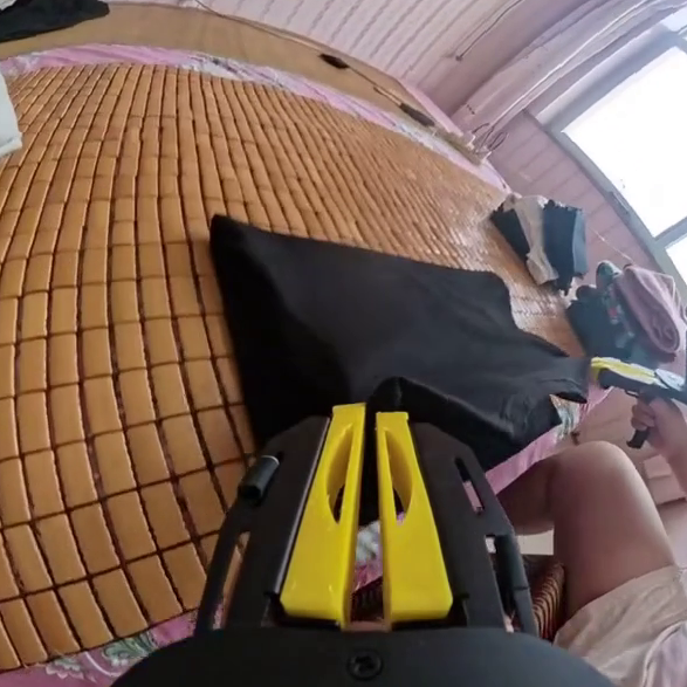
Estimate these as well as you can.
If I'm looking through this camera, how far away is the black short sleeve shirt at (363, 324)?
Answer:
37.4 cm.
Where along the depth axis is the spot at (617, 327), counting from the camera?
Answer:
76.1 cm.
how far is it the black short sleeve shirt at (363, 324) to the spot at (613, 425)
Answer:
200.4 cm.
So how far away from us is the spot at (613, 425) in this picture?
Answer:
150.2 cm.
I want the one farther from the camera, the spot at (198, 393) or the spot at (125, 217).
Answer:
The spot at (125, 217).
How far from the camera would you say the spot at (123, 538) is?
Answer:
16.1 cm.
closer to camera: the spot at (143, 380) or the spot at (396, 329)?
Answer:
The spot at (143, 380).
